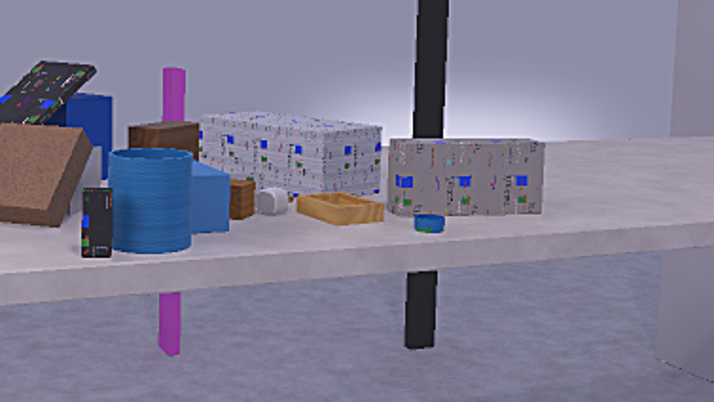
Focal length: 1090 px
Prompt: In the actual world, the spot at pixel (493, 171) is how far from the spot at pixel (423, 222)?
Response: 14.0 centimeters

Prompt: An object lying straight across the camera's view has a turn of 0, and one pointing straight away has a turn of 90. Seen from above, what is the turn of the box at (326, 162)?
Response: 40°

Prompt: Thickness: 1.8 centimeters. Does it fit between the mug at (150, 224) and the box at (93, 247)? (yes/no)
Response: No

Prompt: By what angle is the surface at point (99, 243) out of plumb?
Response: 0°

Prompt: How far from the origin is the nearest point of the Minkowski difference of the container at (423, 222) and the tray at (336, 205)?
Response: 4.0 centimeters

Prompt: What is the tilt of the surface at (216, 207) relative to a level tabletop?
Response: 90°

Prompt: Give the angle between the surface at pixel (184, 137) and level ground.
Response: 89°

